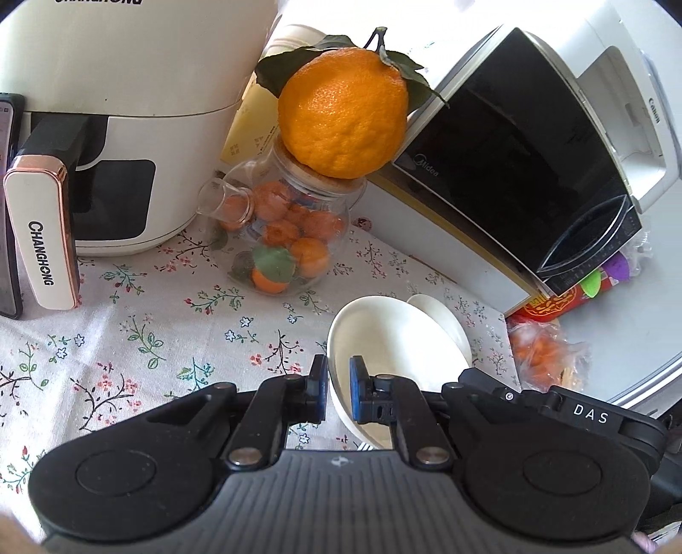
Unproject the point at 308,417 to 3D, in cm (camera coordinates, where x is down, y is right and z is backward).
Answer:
(4.3, -1.0, -10.1)

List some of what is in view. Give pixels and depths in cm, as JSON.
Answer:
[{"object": "white bowl", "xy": [383, 341], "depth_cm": 19.7}, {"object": "large leafy orange", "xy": [343, 111], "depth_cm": 17.1}, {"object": "floral tablecloth", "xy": [127, 341], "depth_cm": 19.6}]

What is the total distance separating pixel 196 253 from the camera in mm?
275

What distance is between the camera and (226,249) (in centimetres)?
30.0

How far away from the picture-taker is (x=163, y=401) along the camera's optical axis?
0.19 meters

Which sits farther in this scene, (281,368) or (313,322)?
(313,322)

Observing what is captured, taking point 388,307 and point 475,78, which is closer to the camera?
point 388,307

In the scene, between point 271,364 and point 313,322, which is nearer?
point 271,364

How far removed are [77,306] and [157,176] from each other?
0.388 feet

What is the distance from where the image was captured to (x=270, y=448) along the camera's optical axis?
0.06m

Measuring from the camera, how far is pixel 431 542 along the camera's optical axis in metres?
0.04

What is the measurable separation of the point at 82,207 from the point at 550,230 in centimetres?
59.0

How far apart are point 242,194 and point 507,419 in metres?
0.22

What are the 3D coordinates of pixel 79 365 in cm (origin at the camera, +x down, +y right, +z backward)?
(5.3, -18.2, -16.3)

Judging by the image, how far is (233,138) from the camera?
1.012 ft

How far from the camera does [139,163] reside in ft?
0.53

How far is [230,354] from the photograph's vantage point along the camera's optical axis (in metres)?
0.24

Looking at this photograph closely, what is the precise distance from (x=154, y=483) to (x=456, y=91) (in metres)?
0.38
